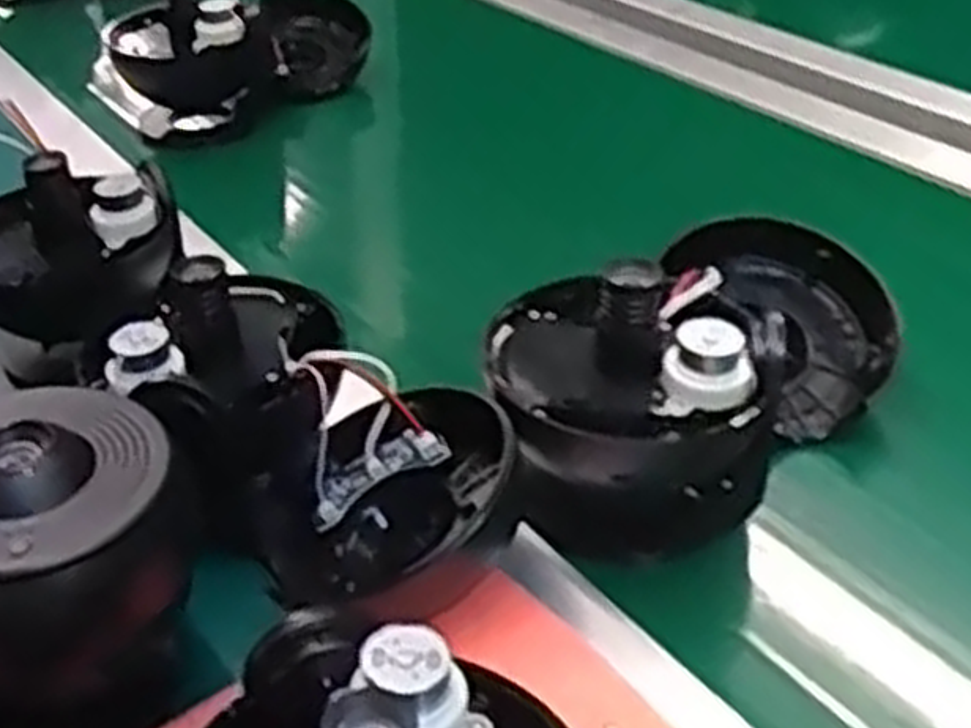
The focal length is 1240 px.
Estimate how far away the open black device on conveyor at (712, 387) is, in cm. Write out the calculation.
Edge pixels: (518, 460), (899, 317)
True size ≈ 18.3 cm
Size in pixels = √((899 - 518)² + (460 - 317)²) = 407 px
Distance = focal length · true size / size in pixels = 1240 · 18.3 / 407 = 55.8 cm
